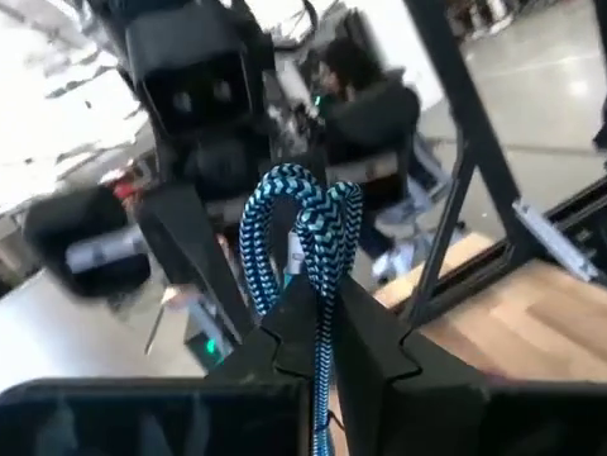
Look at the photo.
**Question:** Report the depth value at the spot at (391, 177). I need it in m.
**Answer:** 0.221 meters.

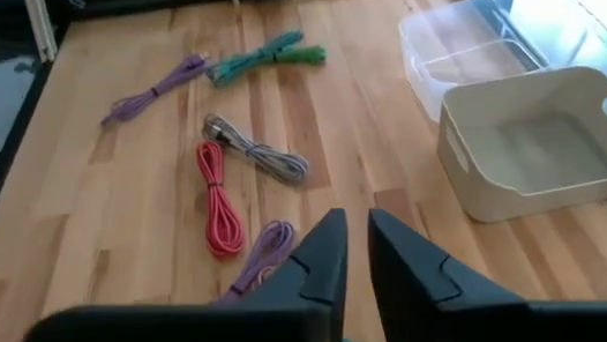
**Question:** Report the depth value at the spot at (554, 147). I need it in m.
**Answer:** 0.433 meters.

